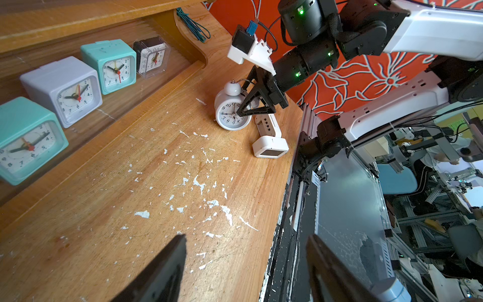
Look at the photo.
[request] how far left-right is the teal clock at column 109, row 57 relative to the hand
[reply] left by 0.186 m
[request] What distance along the pointing axis separates the jaws from the teal clock at column 109, row 57?
[reply] about 0.199 m
